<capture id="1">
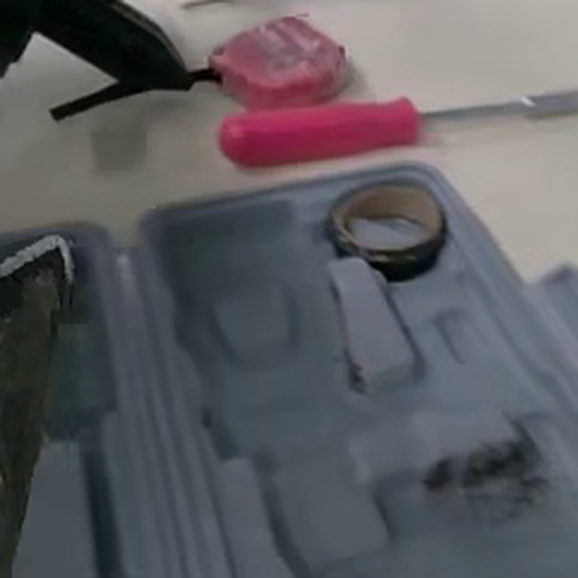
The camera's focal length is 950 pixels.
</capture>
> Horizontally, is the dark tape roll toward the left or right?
right
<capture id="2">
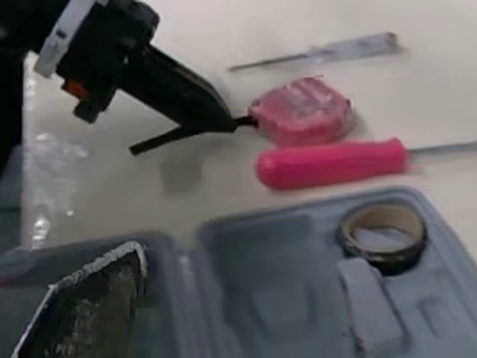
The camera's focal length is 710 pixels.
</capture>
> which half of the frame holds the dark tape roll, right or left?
right
